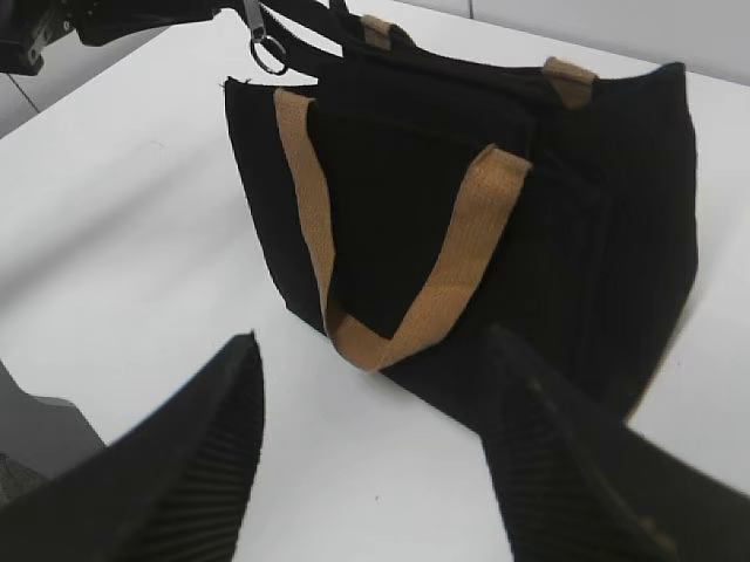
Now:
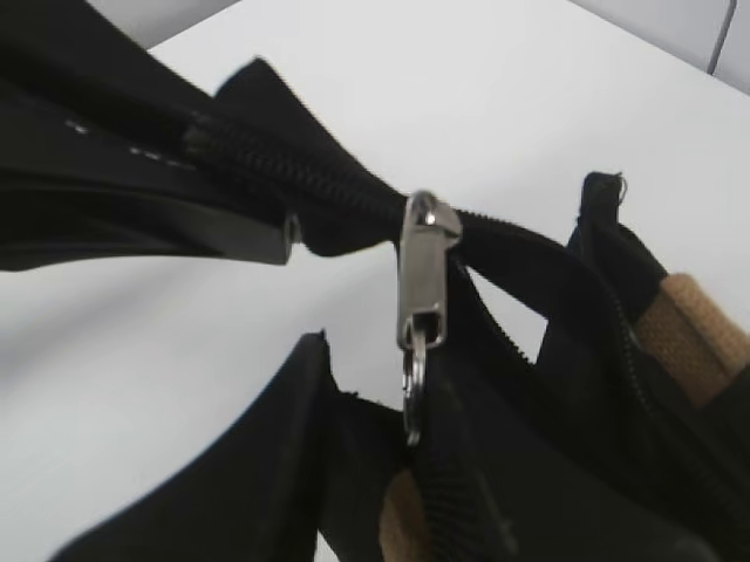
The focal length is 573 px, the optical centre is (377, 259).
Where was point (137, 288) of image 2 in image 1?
[125, 224]
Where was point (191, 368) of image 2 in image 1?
[172, 253]
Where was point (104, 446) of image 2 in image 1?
[121, 306]
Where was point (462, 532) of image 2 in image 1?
on the gripper
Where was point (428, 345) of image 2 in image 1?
[260, 40]
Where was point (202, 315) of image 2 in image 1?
[173, 226]
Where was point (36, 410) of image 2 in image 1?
[68, 303]
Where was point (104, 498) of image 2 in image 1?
[127, 330]
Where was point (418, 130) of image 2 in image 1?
hidden
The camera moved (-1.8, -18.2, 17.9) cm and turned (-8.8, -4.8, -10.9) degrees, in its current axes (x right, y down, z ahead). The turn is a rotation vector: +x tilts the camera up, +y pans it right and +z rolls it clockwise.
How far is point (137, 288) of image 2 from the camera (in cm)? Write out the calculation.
Match in image 1: (125, 224)
Lens distortion: small
Without the rotation = (125, 224) rotated by (8.8, 4.8, 10.9) degrees = (193, 94)
Disparity in y = 94 - 288 = -194 px
Pixels from centre = 94 - 259 = -165 px
Depth = (focal length * move down - pixels from centre * move ahead) / disparity = (573 * (-18.2) - (-165) * 17.9) / (-194) = (-10428.6 - (-2953.5)) / (-194) = -7475.1 / (-194) = 38.5 cm
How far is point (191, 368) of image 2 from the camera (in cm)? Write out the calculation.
Match in image 1: (172, 253)
Lens distortion: small
Without the rotation = (172, 253) rotated by (8.8, 4.8, 10.9) degrees = (234, 132)
Disparity in y = 132 - 368 = -236 px
Pixels from centre = 132 - 259 = -127 px
Depth = (focal length * move down - pixels from centre * move ahead) / disparity = (573 * (-18.2) - (-127) * 17.9) / (-236) = (-10428.6 - (-2273.3)) / (-236) = -8155.3 / (-236) = 34.6 cm
